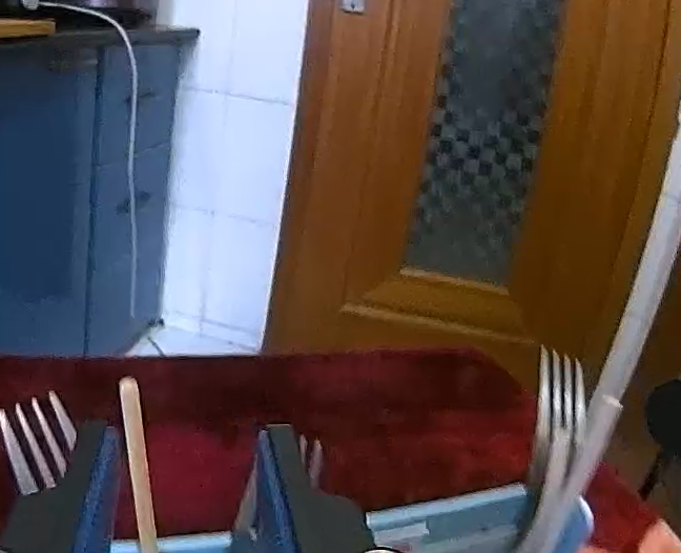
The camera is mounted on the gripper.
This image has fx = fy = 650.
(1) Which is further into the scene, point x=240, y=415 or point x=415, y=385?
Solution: Point x=415, y=385.
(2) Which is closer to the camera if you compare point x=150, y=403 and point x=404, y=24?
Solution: Point x=150, y=403.
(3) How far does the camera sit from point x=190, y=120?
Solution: 148 cm.
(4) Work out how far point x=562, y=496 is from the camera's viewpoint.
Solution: 23 cm.
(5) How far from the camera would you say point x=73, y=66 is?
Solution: 97 cm.
